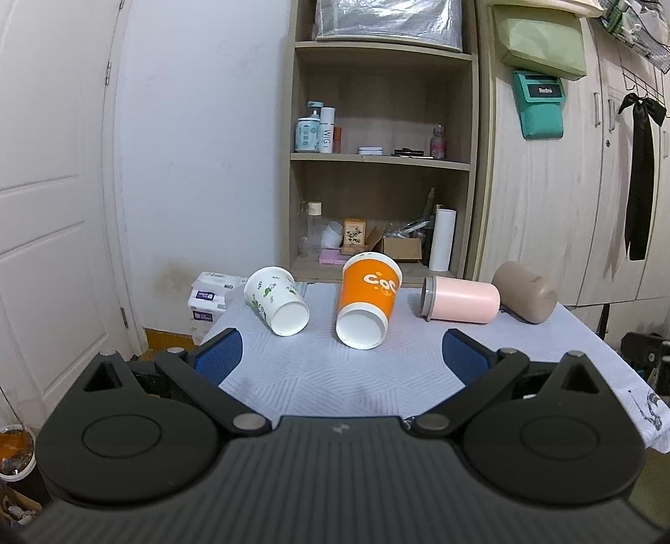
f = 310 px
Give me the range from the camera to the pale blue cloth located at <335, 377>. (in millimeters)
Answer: roughly 315 millimeters
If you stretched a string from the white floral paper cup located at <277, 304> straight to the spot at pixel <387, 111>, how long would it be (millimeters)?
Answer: roughly 828 millimeters
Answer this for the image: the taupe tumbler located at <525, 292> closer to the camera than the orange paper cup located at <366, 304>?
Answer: no
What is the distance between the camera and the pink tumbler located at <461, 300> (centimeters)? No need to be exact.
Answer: roughly 42 centimeters
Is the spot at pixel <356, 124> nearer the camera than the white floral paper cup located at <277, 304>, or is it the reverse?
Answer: the white floral paper cup located at <277, 304>
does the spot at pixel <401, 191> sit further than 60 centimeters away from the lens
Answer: yes
